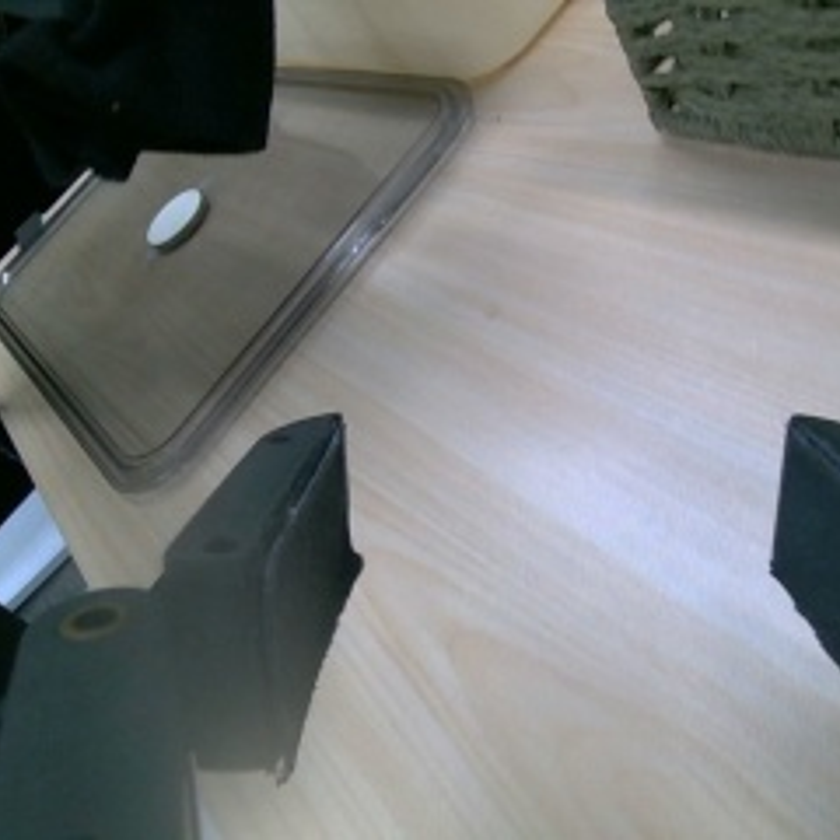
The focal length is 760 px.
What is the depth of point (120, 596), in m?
0.07
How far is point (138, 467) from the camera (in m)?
0.27
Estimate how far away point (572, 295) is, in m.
0.22
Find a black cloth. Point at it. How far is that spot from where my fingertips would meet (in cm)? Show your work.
Where the fingertips would meet: at (555, 461), depth ~ 11.2 cm
Black cloth: at (138, 78), depth ~ 19.8 cm
Ahead = object depth - fingertip depth = 19.8 - 11.2 = 8.6 cm
Right of the fingertips ~ -10.2 cm
Down from the fingertips ~ -9.5 cm
Total distance = sqrt(ahead**2 + right**2 + down**2) = sqrt(8.6**2 + (-10.2)**2 + (-9.5)**2) = 16.4 cm
